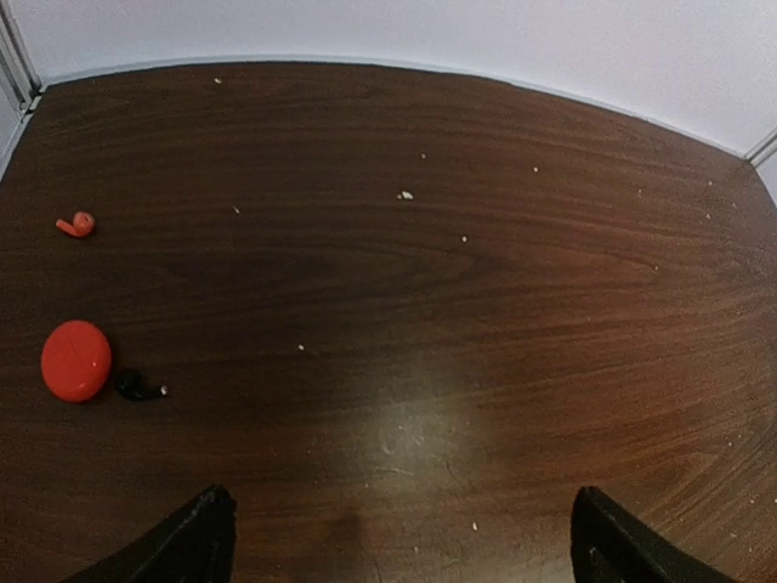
Is the gripper positioned right of where the red disc seen at (77,351) is?
Answer:
Yes.
Is the black earbud seen at (130,385) close enough for the gripper's fingertips, given they can travel 0.11 m at most?
Answer:
No.
